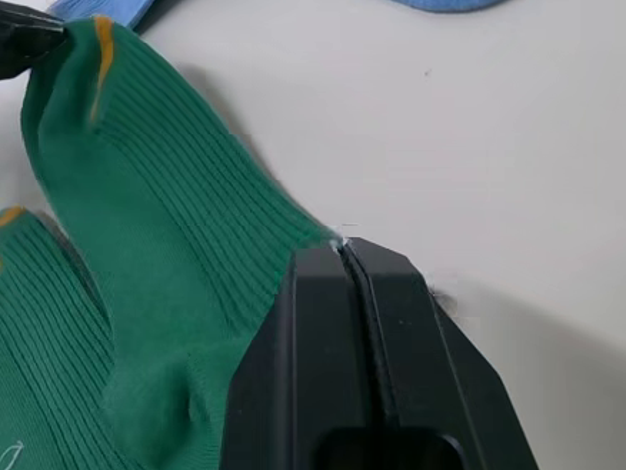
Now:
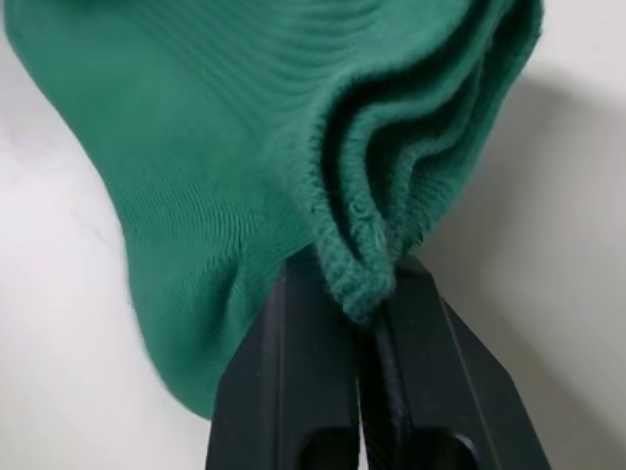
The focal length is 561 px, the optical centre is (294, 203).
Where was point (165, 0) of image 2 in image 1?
[25, 319]
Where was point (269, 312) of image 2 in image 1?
on the gripper
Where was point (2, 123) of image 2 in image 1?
out of view
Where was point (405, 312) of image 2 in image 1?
on the gripper
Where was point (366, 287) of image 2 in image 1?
moved
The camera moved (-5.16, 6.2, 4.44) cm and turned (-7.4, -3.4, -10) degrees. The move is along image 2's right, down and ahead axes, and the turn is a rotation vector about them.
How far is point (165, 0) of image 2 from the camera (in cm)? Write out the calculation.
Same point in image 1: (25, 319)
Lens distortion: small
Corrected for the turn = (25, 319) rotated by (7.4, 3.4, 10) degrees = (59, 200)
Shift in y = 200 − 0 = 200 px
Pixels from centre = 200 − 203 = -3 px
Depth = (focal length × move down − pixels from centre × move ahead) / shift = (561 × 6.2 − (-3) × 4.44) / 200 = (3478.2 − (-13.32)) / 200 = 3491.52 / 200 = 17.5 cm
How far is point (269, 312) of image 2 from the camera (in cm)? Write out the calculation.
Same point in image 1: it moves with the camera, so can't triangulate
Depth by eye ≈ 7.0 cm
